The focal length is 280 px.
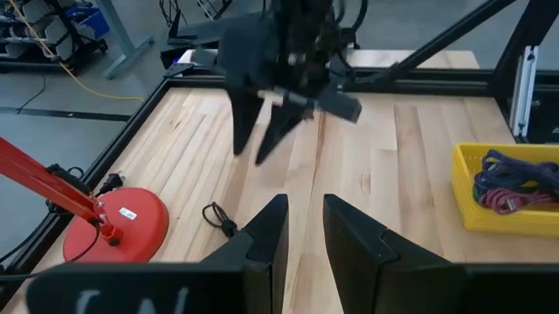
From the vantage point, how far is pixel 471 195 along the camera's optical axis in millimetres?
348

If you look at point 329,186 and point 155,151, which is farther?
point 155,151

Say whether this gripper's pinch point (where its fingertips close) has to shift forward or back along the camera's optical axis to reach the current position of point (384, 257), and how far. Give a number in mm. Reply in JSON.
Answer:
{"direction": "back", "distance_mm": 49}

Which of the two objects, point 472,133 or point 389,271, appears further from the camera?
point 472,133

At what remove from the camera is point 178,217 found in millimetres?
454

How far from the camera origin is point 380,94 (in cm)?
61.1

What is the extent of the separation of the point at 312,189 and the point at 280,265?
15.30 inches

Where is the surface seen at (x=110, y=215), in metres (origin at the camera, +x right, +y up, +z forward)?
(-0.265, -0.087, 0.434)

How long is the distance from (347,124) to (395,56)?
0.276 metres

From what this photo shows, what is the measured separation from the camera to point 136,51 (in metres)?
2.727

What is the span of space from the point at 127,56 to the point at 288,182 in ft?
9.243

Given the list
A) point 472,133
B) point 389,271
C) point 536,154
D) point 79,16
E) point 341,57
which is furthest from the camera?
point 79,16

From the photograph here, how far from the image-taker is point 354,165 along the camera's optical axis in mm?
489

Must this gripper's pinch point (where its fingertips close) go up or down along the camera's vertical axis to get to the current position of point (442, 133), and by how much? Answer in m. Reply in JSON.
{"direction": "up", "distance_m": 0.066}

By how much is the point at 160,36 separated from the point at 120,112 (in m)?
1.163

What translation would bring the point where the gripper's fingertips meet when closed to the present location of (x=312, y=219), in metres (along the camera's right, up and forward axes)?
(0.036, -0.071, 0.319)

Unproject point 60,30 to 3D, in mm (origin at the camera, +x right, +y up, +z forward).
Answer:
(-1932, 1126, 2445)

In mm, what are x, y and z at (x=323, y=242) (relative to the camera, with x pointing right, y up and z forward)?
(59, -118, 402)

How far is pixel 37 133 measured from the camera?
6.838 feet

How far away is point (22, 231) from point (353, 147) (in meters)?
1.877

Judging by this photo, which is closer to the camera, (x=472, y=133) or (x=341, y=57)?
(x=472, y=133)

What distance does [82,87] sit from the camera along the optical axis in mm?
2455

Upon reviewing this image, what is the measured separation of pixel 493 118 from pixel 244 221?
49.9cm

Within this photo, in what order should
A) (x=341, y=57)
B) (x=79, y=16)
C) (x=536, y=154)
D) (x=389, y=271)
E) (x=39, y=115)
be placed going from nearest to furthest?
(x=389, y=271) < (x=536, y=154) < (x=341, y=57) < (x=39, y=115) < (x=79, y=16)

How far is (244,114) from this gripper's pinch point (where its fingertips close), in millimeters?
209

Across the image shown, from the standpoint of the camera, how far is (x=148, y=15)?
317.2 cm

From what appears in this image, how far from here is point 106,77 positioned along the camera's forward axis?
2517mm
